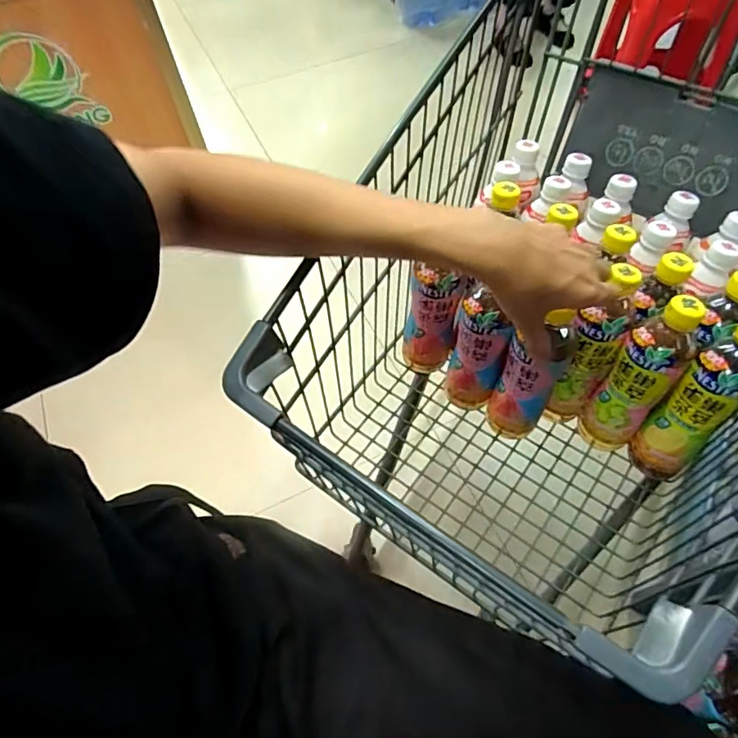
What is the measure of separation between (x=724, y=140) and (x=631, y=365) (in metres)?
0.313

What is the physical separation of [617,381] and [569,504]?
0.155m

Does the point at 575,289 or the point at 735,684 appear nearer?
the point at 575,289

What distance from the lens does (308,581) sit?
41.9 centimetres

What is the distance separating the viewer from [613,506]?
57.7 centimetres

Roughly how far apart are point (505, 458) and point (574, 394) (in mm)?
114

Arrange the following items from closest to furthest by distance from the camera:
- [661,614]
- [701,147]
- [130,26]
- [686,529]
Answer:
[661,614]
[686,529]
[701,147]
[130,26]

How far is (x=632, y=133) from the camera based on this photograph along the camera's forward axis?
2.080 feet

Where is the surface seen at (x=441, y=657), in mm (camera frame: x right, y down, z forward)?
(56, 221, 382)

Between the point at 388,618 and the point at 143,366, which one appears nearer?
the point at 388,618

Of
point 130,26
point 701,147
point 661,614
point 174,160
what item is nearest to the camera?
point 661,614

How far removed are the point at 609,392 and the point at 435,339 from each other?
0.212 meters

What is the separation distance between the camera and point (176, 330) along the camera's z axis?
1.347 metres

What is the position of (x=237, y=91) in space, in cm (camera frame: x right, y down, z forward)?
(-62.4, -132.5, 246.5)

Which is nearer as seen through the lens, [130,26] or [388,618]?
[388,618]

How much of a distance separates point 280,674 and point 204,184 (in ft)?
1.191

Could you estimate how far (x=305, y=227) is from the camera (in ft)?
1.240

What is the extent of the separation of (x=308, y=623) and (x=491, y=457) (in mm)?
311

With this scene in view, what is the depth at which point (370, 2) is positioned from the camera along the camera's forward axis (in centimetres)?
228.6

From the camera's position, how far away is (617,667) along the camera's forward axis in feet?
0.913

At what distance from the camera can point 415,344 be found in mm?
649

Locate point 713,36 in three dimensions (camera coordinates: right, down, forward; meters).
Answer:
(1.044, -1.009, 1.505)

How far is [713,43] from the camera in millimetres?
1523
